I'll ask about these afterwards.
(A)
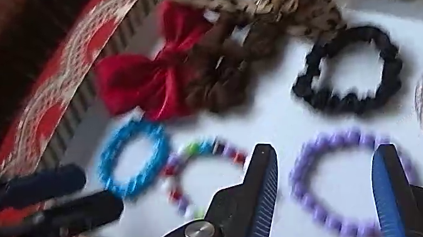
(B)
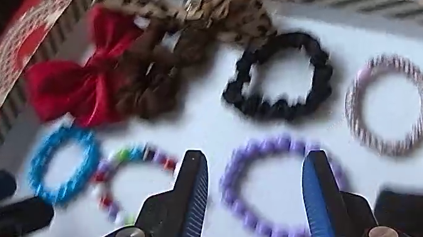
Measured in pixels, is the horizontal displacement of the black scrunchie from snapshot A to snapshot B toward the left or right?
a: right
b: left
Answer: b
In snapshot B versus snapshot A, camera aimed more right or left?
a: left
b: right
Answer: b
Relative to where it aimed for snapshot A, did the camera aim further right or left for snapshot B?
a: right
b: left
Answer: a
